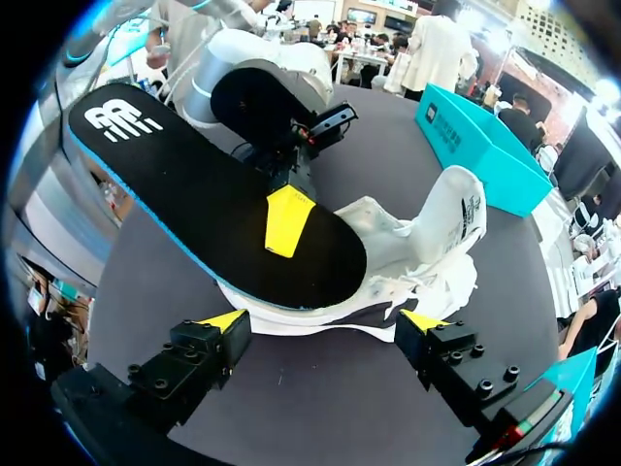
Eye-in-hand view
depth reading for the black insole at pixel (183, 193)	7.9 cm
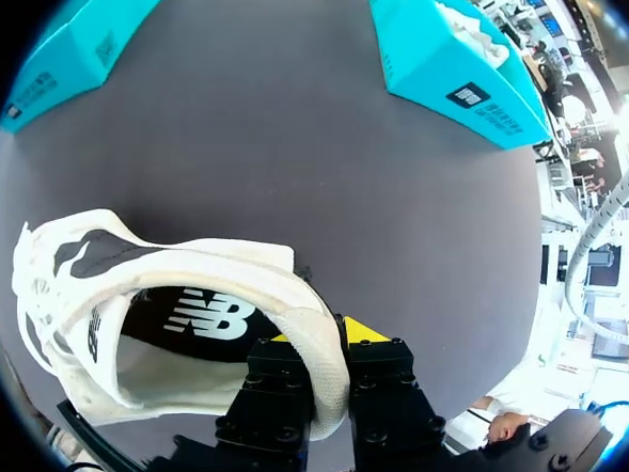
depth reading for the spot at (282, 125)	21.9 cm
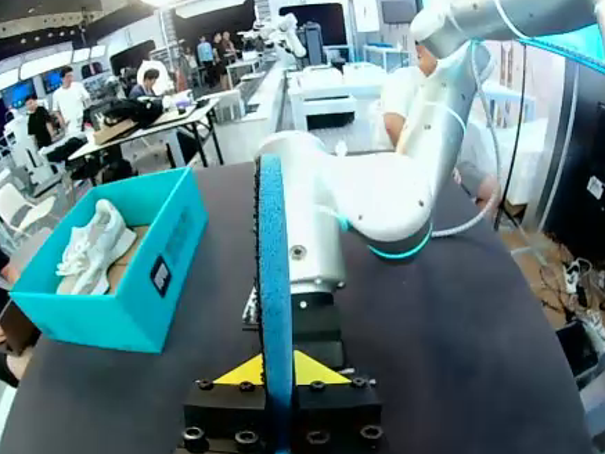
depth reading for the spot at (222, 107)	221.3 cm
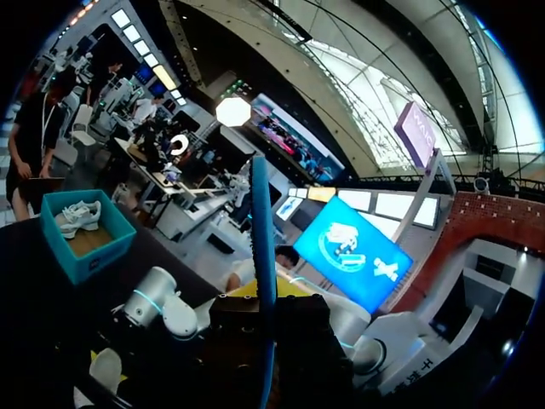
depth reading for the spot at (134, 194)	223.6 cm
